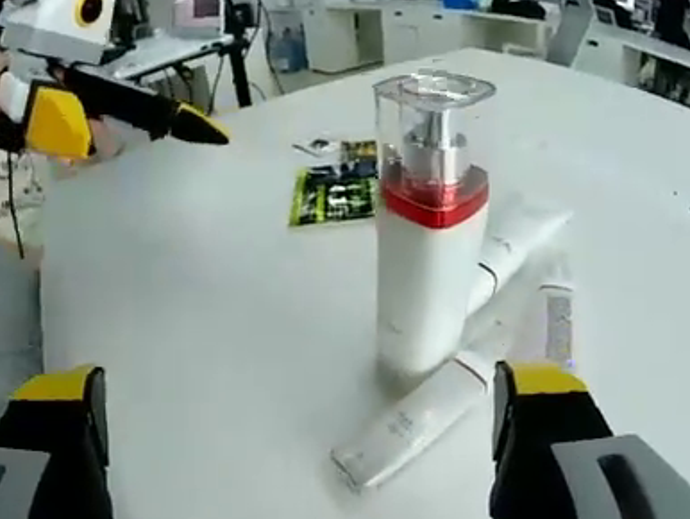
In terms of distance from the camera, does point (462,265) exceed point (165,238)? True or false?
Answer: False.
From the camera, how far is point (265,423) in centimetres?
Answer: Roughly 20.3 cm.
So how far away from us is point (277,464) in this picture in centimetres?
Answer: Roughly 18.3 cm.
farther from camera: point (506,42) or point (290,312)?
Answer: Point (506,42).
distance camera point (329,357)
Answer in centimetres.
Answer: Roughly 23.8 cm.
Next, the distance between point (277,464) and point (506,42). Answer in centimetres.
Answer: Roughly 291.5 cm.
